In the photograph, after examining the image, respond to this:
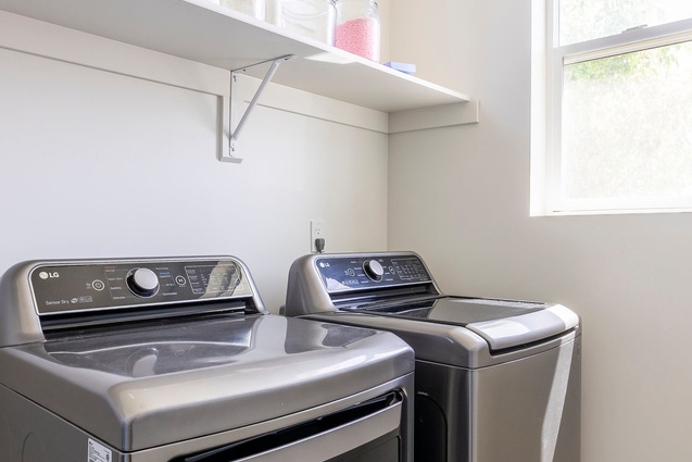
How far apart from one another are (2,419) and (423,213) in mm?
1549

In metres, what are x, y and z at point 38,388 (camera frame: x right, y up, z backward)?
(-0.48, -0.25, -0.89)

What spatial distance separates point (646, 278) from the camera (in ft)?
5.62

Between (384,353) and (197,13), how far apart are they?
0.81m

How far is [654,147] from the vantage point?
183 cm

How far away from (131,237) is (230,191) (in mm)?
346

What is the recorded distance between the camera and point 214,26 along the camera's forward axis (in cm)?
131

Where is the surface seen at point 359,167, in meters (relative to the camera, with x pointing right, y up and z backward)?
(0.05, 0.24, -2.17)

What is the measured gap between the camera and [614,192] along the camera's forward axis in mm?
1903

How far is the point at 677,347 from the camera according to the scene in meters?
1.66

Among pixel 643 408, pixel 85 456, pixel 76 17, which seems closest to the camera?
pixel 85 456

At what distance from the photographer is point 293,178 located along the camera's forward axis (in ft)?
6.26

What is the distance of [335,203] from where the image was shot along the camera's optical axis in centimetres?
207

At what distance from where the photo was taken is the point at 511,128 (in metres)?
1.99

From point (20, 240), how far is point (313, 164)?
974 millimetres

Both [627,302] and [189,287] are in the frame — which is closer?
[189,287]

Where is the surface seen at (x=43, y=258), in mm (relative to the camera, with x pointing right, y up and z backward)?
(-690, -62, -1295)

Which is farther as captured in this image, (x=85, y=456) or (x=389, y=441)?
(x=389, y=441)

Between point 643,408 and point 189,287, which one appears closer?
point 189,287

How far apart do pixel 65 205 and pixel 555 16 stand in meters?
1.70

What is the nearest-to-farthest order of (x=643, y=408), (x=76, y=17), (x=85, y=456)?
(x=85, y=456) → (x=76, y=17) → (x=643, y=408)

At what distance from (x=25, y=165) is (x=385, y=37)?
5.10ft

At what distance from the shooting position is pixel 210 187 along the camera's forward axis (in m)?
1.66
